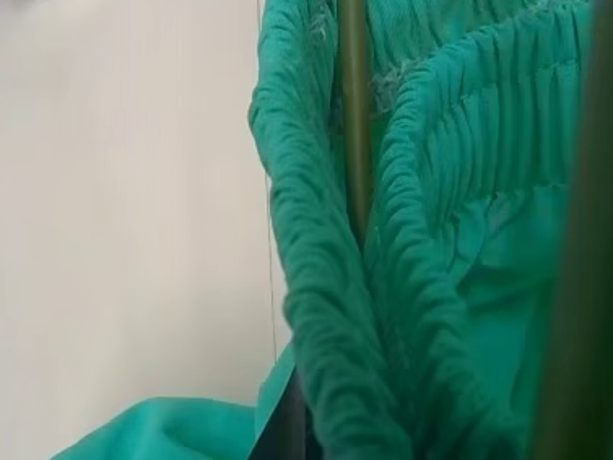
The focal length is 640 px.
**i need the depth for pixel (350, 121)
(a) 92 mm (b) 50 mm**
a

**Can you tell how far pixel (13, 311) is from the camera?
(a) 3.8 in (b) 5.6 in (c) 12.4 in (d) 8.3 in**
c

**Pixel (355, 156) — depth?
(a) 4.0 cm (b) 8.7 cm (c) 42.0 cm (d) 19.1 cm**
b

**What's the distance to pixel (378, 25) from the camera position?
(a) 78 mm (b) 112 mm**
b

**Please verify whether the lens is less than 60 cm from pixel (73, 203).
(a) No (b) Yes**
b

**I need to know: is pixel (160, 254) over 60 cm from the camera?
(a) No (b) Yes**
a

